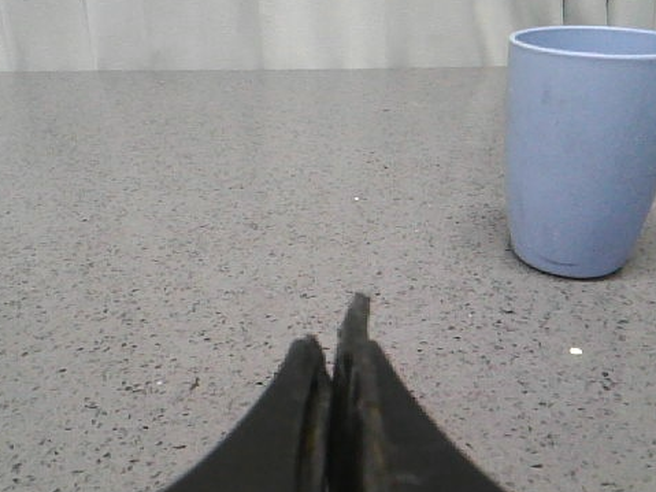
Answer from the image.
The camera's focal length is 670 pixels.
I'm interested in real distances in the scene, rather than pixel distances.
From the spot at (492, 184) to the spot at (265, 451) it is 37.4cm.
Taking depth into account, the spot at (28, 292) and the spot at (614, 431) are 25.2cm apart.
Looking through the camera, the spot at (492, 184) is about 43.1cm away.
